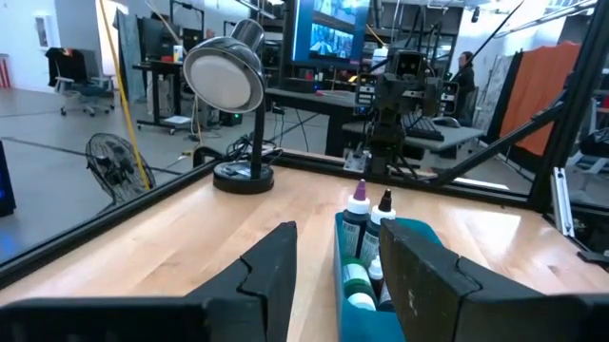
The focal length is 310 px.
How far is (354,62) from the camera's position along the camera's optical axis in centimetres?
156.3

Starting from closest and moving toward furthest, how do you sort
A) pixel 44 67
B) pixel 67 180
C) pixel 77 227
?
pixel 77 227 < pixel 67 180 < pixel 44 67

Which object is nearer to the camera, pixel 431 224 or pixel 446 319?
pixel 446 319

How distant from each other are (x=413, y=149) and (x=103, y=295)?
2.787ft

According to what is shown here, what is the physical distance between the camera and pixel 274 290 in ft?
0.221

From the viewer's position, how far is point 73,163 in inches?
101.49

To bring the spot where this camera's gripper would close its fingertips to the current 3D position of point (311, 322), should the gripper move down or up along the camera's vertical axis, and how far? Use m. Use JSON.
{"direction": "down", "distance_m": 0.134}

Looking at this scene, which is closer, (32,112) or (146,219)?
(146,219)

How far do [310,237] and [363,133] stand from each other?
14.37 inches

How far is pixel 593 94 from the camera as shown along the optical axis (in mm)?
586

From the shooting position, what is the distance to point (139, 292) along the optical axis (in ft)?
1.097

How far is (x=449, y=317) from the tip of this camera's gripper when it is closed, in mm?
51

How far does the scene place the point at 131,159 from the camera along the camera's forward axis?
1.867m

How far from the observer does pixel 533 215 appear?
2.108 ft

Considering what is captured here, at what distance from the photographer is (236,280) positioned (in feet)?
0.211

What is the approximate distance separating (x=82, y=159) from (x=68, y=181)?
55.3cm

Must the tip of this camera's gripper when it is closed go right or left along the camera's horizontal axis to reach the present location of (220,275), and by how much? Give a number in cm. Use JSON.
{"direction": "left", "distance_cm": 2.9}

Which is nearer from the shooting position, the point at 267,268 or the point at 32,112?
the point at 267,268

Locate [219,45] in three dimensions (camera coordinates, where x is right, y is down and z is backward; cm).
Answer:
(-12.5, -18.5, -43.8)

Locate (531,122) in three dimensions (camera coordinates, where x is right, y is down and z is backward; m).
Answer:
(0.458, -0.107, -0.623)

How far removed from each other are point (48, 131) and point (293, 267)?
438.5 cm

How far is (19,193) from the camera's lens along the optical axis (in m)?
2.013

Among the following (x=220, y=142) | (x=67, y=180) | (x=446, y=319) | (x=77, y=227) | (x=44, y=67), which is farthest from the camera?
(x=44, y=67)

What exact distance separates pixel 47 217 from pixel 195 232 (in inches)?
74.85

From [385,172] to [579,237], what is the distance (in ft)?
1.381

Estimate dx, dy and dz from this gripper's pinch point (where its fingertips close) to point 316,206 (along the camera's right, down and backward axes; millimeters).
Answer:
(7, 41, -465)

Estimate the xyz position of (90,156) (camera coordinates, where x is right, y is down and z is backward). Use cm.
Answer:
(-123.7, -10.4, -174.5)
